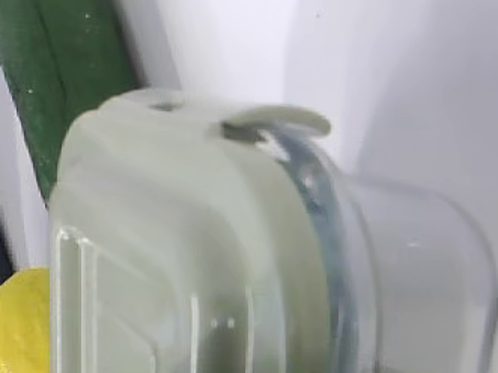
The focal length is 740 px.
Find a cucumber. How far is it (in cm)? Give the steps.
Position in the image: (53, 20)
Edge pixels: (8, 83), (124, 45)
Size in the image = sqrt((124 - 8)^2 + (83 - 45)^2) = 122 px
True size ≈ 4.1 cm
Distance from the camera = focal length * true size / size in the image = 740 * 4.1 / 122 = 24.9 cm
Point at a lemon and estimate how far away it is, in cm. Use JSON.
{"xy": [17, 313], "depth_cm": 30.2}
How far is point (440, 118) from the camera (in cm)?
16.5
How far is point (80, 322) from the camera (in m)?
0.148
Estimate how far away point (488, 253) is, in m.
0.159
